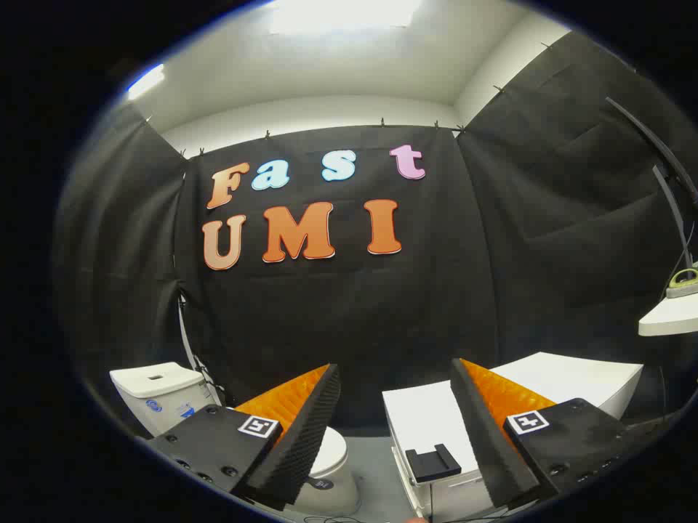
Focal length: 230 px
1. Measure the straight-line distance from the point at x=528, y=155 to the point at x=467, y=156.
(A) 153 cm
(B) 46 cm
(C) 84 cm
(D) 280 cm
(B)
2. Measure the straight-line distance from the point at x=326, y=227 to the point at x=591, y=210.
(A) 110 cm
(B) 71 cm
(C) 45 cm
(A)
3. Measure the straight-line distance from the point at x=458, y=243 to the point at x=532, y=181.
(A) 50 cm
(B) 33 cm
(A)
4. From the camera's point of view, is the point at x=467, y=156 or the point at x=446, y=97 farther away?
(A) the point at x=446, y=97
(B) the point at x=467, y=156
(A)
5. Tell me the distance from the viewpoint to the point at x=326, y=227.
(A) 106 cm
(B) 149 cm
(A)
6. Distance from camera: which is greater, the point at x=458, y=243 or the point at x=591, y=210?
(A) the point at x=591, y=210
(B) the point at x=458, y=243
(B)
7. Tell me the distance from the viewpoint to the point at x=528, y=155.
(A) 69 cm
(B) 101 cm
(A)
